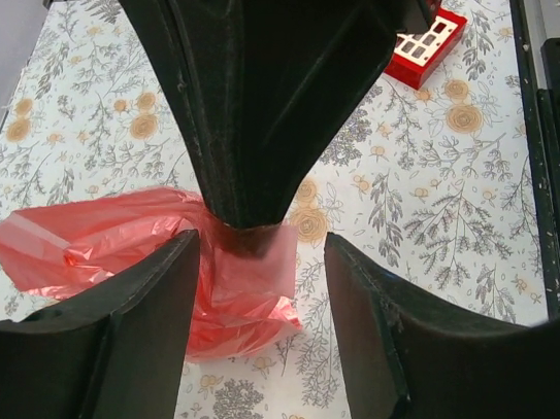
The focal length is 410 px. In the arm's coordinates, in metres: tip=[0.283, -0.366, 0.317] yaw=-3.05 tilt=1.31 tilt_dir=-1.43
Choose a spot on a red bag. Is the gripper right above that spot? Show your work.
Red bag: pixel (59, 250)
Spot straight below the gripper: (261, 241)
Error right in the picture ≈ -0.063 m
Error up in the picture ≈ -0.007 m
Picture right, in the arm's axes = (cos(yaw), sin(yaw)) = (cos(-3.05), sin(-3.05)) = (-0.996, -0.091)
Picture up, in the arm's axes = (-sin(yaw), cos(yaw)) = (0.091, -0.996)
Move = error right · picture right + error up · picture up = -0.063 · (-0.996, -0.091) + (-0.007) · (0.091, -0.996) = (0.062, 0.013) m
New position = tip + move = (0.283, -0.366) + (0.062, 0.013) = (0.345, -0.353) m
Distance to move = √(0.062² + 0.013²) = 0.063 m
Lined up (within 0.02 m)? 0.063 ≥ 0.02, so no
